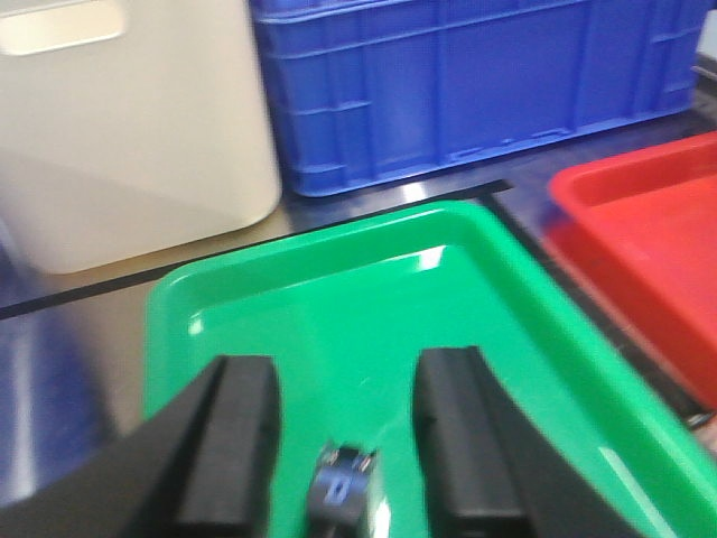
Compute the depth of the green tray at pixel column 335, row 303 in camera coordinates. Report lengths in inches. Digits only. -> 16.0
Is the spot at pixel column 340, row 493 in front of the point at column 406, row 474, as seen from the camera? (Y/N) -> Y
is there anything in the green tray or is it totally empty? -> It's not totally empty, there's a small dark shiny object in it near the gripper.
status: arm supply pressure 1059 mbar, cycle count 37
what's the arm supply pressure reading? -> The arm supply pressure is 1059 mbar.
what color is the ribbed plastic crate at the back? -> Blue
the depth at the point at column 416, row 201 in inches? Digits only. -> 19.7
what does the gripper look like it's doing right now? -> It looks like it's picking up or putting down a small dark object at the tray.
